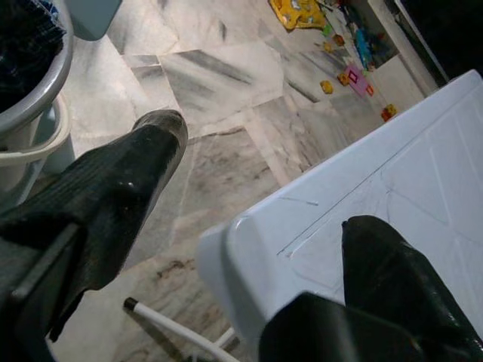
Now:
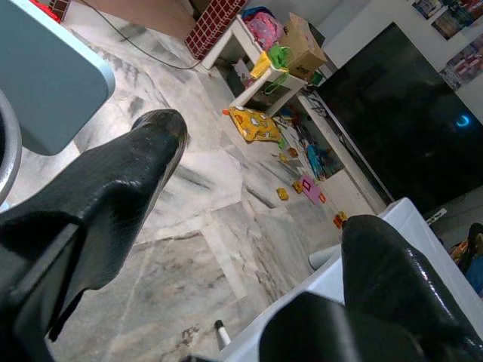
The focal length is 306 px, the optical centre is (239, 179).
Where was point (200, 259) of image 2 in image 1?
[245, 153]
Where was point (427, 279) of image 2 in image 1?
on the gripper
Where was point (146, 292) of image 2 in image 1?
[198, 182]
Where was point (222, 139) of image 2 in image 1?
[260, 29]
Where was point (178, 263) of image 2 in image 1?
[225, 157]
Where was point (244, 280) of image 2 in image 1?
[288, 173]
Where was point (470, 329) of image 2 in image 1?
on the gripper
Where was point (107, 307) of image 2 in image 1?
[166, 194]
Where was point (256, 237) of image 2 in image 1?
[299, 132]
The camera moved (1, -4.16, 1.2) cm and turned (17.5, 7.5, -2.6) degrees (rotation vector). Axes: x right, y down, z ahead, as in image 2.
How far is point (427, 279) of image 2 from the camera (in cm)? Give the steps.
Same point in image 1: it moves with the camera, so can't triangulate
Depth ≈ 6.7 cm
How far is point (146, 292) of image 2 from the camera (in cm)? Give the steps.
Same point in image 1: (198, 182)
Lens distortion: small
Without the rotation = (198, 182) rotated by (-17.5, -7.5, 2.6) degrees = (150, 277)
Disparity in y = 277 - 292 = -15 px
Pixels from centre = 277 - 179 = 98 px
Depth = (focal length * move down - pixels from centre * move ahead) / disparity = (306 * (-4.16) - 98 * 1.2) / (-15) = (-1272.96 - 117.6) / (-15) = -1390.56 / (-15) = 92.7 cm
